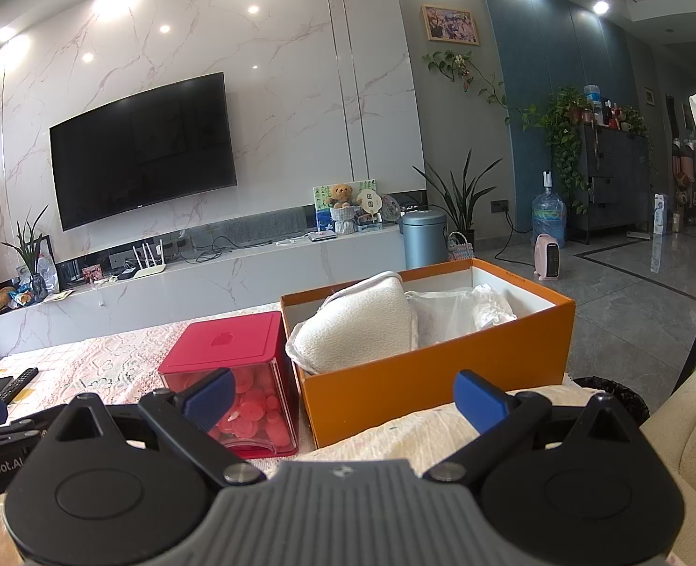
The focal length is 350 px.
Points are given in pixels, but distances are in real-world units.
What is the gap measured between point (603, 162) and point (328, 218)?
2.193m

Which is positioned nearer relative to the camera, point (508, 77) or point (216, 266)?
point (216, 266)

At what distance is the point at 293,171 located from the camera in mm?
1962

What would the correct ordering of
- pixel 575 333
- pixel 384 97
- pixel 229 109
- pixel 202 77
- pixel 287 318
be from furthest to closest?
pixel 384 97, pixel 229 109, pixel 202 77, pixel 575 333, pixel 287 318

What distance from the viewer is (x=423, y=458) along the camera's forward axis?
16.8cm

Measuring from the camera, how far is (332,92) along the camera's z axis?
1880 mm

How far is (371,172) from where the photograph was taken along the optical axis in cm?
206.2

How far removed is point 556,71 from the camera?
2.098m

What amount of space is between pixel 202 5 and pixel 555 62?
266.1 centimetres

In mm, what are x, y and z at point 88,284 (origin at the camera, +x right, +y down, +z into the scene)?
(-1611, 1, 1735)

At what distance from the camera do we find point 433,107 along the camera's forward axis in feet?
6.680

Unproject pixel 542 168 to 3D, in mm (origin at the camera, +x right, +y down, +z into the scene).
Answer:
(1483, -877, 2284)

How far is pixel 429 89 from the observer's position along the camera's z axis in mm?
2000

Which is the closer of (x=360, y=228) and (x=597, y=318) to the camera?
(x=597, y=318)

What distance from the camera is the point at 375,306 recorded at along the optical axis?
1.095 feet

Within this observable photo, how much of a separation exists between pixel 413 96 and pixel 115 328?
229.5 centimetres

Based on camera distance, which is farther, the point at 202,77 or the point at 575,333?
the point at 202,77

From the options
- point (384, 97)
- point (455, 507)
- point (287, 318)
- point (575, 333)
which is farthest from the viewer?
point (384, 97)

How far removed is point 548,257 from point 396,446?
181.6 centimetres

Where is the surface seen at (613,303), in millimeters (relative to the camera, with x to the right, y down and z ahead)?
(1269, 92, 1317)

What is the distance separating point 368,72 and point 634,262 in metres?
2.138

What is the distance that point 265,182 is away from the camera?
1938 millimetres

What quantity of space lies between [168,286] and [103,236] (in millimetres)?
628
